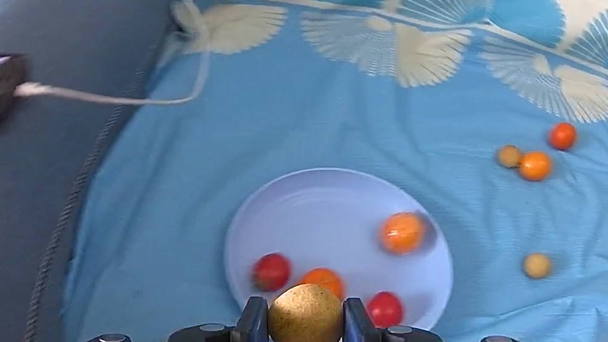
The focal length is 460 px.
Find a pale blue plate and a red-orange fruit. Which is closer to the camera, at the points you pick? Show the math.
Pale blue plate: pixel (308, 212), depth ~ 42.1 cm
Red-orange fruit: pixel (561, 135), depth ~ 51.5 cm
Depths: 42.1 < 51.5
Answer: pale blue plate
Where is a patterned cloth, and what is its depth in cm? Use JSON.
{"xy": [597, 236], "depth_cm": 44.6}
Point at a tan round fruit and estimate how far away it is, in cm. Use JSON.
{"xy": [304, 323], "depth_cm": 13.0}
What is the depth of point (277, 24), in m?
0.637
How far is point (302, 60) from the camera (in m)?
0.582
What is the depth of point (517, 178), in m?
0.490
